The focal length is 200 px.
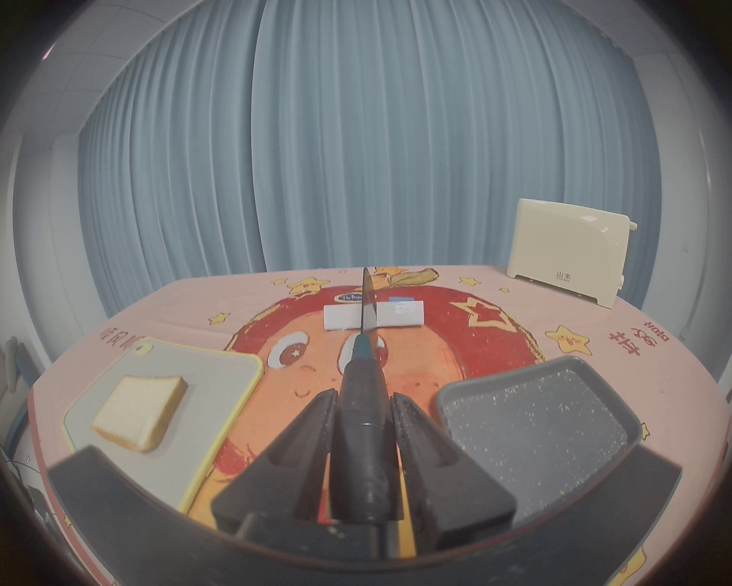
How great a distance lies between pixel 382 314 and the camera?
0.220m

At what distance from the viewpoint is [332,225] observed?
90.7cm

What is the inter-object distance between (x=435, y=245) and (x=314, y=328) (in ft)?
2.647

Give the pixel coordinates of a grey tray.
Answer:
(533, 428)

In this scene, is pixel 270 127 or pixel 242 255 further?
pixel 242 255

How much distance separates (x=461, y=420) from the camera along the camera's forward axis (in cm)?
10.9

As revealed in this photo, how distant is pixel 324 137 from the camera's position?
0.745 metres

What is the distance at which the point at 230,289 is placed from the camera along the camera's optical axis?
37.7 centimetres

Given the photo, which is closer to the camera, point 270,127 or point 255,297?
point 255,297

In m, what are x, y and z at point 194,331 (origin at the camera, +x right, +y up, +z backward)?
(-0.250, -0.056, -0.229)

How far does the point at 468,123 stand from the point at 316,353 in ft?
3.458

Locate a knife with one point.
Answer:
(367, 321)

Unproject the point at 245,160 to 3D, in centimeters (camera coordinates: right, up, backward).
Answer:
(-58.3, 63.9, -75.5)

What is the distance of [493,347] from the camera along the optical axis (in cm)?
17.7

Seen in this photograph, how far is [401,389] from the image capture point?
0.146 metres

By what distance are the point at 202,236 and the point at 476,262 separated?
1.534 metres

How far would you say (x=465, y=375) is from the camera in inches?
5.88

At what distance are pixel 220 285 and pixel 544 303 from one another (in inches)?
25.67

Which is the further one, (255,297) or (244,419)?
(255,297)
